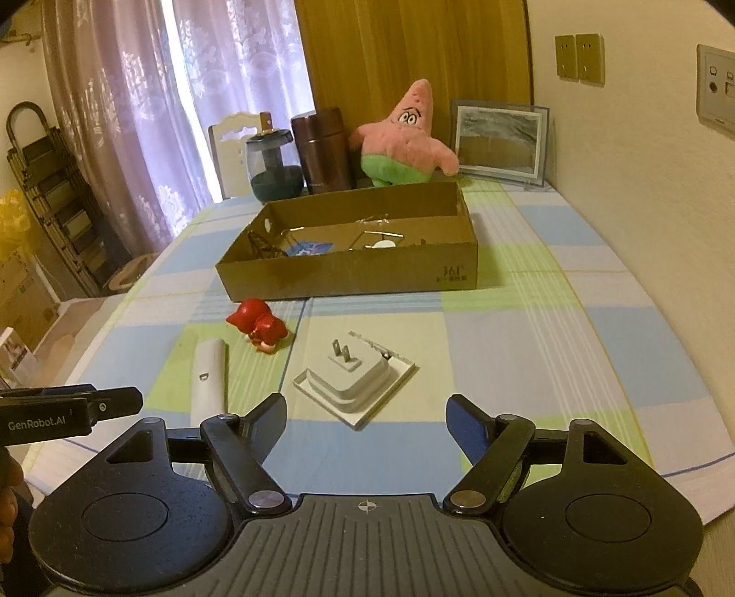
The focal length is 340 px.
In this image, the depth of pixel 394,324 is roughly 0.382m.
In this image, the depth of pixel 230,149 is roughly 1.313m.
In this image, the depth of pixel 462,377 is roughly 0.313m.
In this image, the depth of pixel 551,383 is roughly 0.287m.
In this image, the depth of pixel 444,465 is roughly 0.249m.
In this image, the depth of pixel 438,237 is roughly 0.514m.
